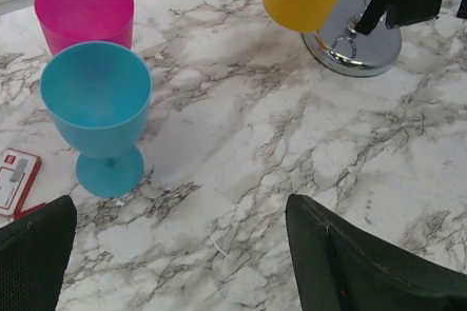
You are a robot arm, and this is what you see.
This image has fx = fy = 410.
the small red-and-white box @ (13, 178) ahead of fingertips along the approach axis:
17.6 centimeters
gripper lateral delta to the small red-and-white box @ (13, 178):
left 18.8 centimeters
